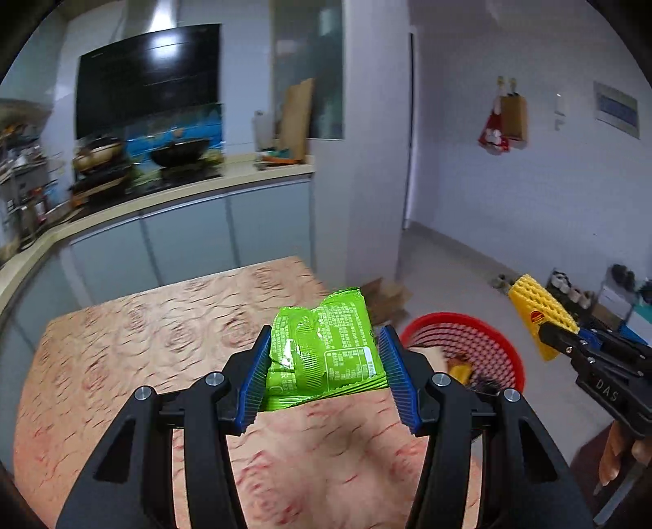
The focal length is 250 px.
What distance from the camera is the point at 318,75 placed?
811 millimetres

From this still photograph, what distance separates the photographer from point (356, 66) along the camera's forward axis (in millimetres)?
645

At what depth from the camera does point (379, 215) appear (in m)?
1.016

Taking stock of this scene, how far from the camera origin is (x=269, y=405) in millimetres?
94

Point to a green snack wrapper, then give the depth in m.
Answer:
[323,349], 0.104 m

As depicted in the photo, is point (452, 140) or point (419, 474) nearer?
point (419, 474)

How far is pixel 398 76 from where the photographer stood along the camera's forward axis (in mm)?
731

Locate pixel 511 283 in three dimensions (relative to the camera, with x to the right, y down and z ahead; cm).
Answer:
(135.3, 9.4, 146.6)

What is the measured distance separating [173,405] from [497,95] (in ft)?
7.117

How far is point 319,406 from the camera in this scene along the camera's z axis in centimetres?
24.7

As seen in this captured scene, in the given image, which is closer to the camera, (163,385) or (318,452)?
(318,452)

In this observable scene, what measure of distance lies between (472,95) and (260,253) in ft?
6.384

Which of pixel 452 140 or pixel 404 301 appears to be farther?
pixel 452 140

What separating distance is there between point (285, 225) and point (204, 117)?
32.81 inches

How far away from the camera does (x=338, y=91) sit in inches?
29.31

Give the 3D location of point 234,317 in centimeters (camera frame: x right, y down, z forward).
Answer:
(-14.1, 7.3, 36.9)

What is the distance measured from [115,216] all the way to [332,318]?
996 mm

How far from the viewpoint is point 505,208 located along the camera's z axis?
1.510 meters
